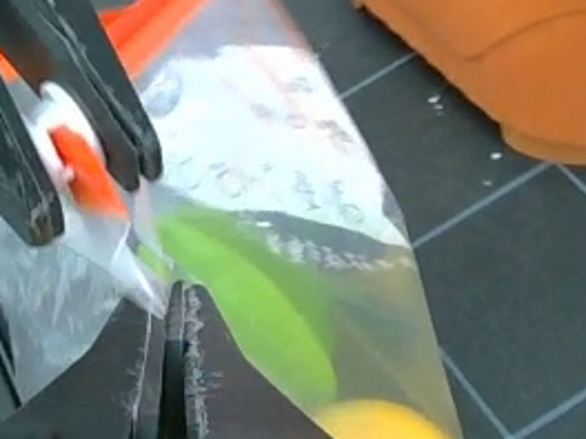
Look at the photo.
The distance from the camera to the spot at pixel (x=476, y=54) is 409 millimeters.
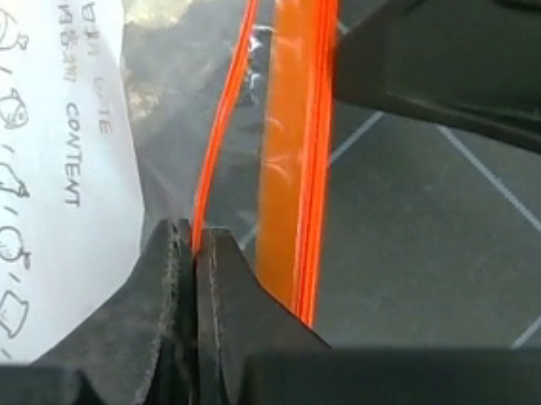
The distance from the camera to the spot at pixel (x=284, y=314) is 99 millimeters.
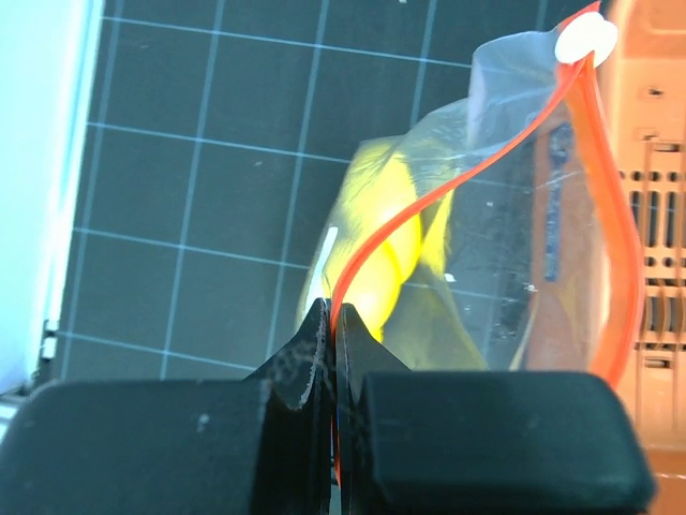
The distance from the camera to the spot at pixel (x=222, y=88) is 414 millimeters.
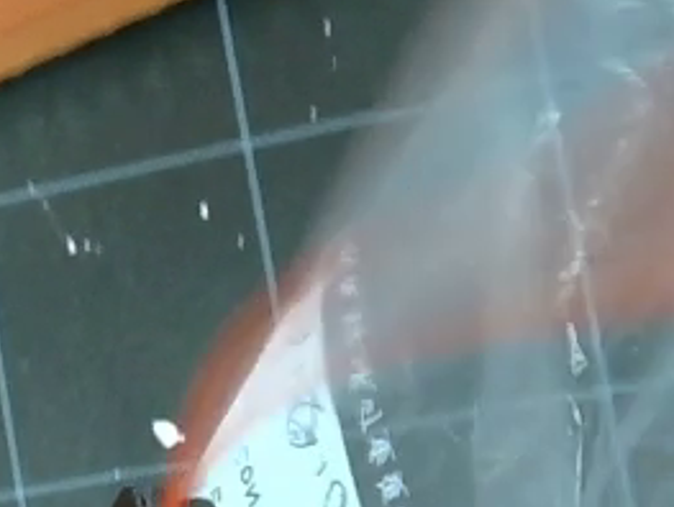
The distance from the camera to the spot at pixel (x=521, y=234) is 359 millimeters.
